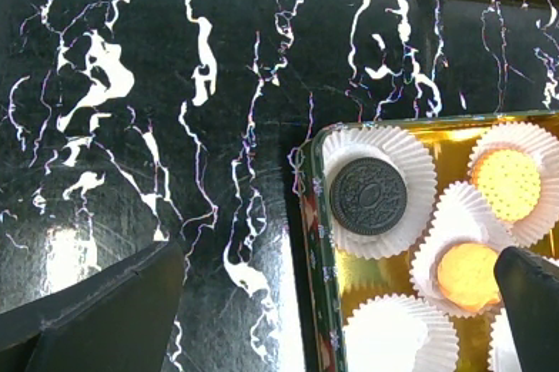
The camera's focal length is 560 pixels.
Shove the black cookie at pixel (367, 187) toward the orange cookie at pixel (465, 275): does it go left or right in this picture?
A. left
B. right
-> B
Turn this picture upside down. Is the orange cookie at pixel (465, 275) then on the left or right of the black cookie at pixel (367, 187)?
A. left
B. right
-> A
